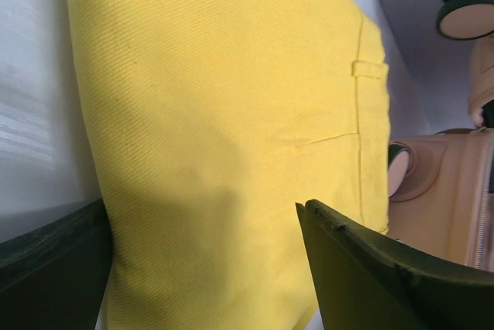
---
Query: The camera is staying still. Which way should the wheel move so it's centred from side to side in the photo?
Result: left
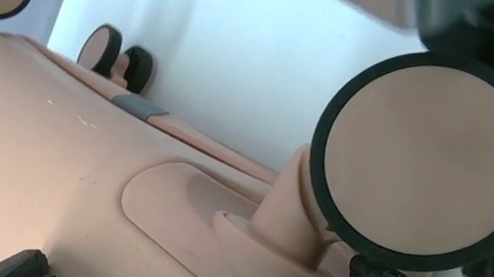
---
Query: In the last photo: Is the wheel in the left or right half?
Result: right
